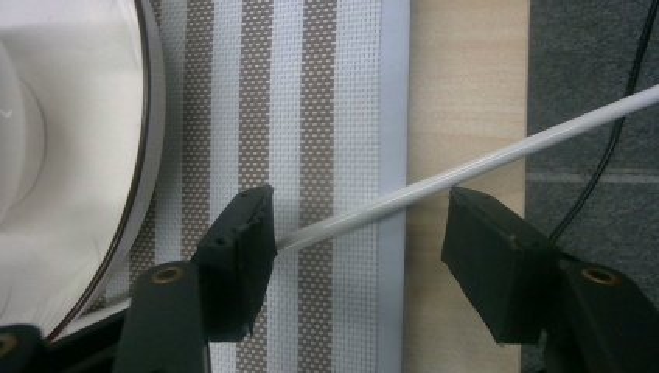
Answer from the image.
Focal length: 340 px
Distance from the surface at x=366, y=80 to the thin white chopstick at x=504, y=153 in cm?
Answer:
approximately 5.3 cm
From where this photo was taken, how far away is the thin white chopstick at x=504, y=153 in cm?
Answer:
approximately 11.3 cm
How far is the surface at x=327, y=41 from where the picture was taken in cm?
Answer:
approximately 11.3 cm
What distance separates the surface at x=477, y=45 from the surface at x=327, y=41 in cm?
Answer:
approximately 5.4 cm
What's the camera depth reading for the surface at x=156, y=149 in cm?
Answer:
approximately 9.9 cm
In this photo, does the surface at x=477, y=45 lie less than 6.8 cm from the point the shot was taken from?
Answer:
no
Straight-line distance, the surface at x=156, y=149 to the surface at x=297, y=331 in cm?
Answer:
approximately 7.4 cm
